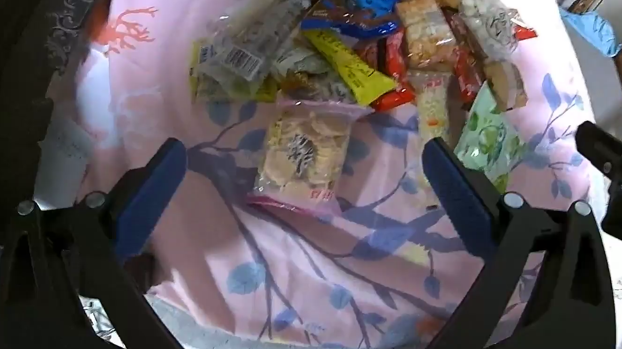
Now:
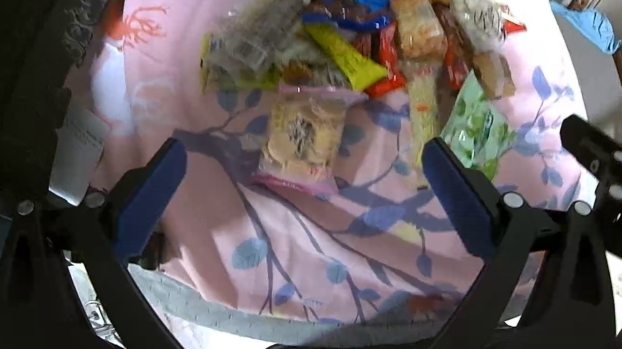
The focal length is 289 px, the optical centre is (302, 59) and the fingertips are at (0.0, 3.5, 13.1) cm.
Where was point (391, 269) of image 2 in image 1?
[398, 293]
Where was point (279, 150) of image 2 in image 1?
[276, 171]
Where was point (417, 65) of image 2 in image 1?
[427, 75]
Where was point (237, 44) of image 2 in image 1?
[230, 51]
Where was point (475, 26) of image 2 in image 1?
[486, 33]
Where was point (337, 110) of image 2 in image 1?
[341, 126]
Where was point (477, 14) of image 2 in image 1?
[489, 20]
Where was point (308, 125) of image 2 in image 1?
[309, 142]
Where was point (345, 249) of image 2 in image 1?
[349, 274]
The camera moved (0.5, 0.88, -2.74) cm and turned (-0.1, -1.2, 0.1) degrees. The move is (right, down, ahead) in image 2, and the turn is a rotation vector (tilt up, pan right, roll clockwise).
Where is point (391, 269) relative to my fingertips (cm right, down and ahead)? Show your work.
Match in image 1: (398, 293)
Lens distortion: too large to triangulate
Estimated depth ≈ 19.8 cm
Right of the camera ≈ 7.9 cm
Down from the camera ≈ 18.8 cm
Offset = (right, down, depth) − fingertips = (7.9, 18.8, 19.8) − (0.0, 3.5, 13.1) = (7.9, 15.3, 6.7) cm
Would closing now pinch that exact spot? no
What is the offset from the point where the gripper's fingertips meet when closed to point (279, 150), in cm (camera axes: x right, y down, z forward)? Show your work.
Match in image 1: (276, 171)
Lens distortion: too large to triangulate
Estimated depth ≈ 25.7 cm
Right of the camera ≈ -2.2 cm
Down from the camera ≈ 8.4 cm
Offset = (right, down, depth) − fingertips = (-2.2, 8.4, 25.7) − (0.0, 3.5, 13.1) = (-2.2, 4.9, 12.6) cm
Would closing now pinch that exact spot? no
